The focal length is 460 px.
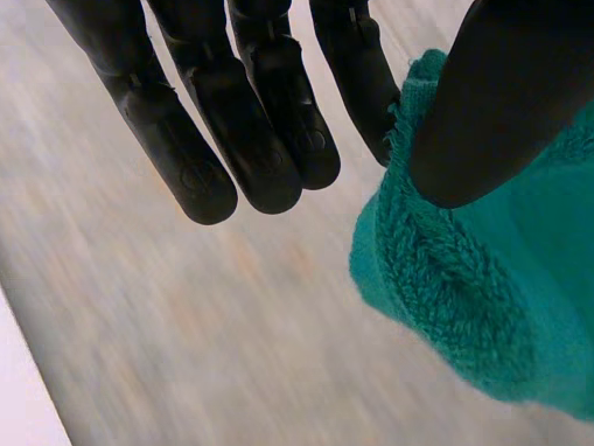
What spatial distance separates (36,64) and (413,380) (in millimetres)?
600

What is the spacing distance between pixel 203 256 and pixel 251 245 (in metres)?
0.057

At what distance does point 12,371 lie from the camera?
507 millimetres

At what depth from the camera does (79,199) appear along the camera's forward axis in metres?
0.562

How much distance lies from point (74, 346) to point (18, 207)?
0.181m

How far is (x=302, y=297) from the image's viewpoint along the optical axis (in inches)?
20.70

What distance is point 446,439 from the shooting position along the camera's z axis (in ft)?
1.627

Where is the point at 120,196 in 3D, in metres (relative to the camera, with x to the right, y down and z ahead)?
(-0.209, -0.031, 0.559)

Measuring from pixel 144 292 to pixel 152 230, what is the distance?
72 mm

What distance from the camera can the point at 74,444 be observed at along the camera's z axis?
52.4 cm

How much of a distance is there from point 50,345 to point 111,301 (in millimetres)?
84

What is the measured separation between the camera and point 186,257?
543mm

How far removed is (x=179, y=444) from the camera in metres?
0.520

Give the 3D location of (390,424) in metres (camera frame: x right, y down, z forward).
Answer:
(0.104, 0.223, 0.502)

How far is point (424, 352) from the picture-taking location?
0.507m

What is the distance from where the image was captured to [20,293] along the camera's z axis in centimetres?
55.2

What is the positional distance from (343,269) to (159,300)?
216 mm

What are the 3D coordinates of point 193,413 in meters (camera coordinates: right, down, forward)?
(-0.116, 0.214, 0.522)
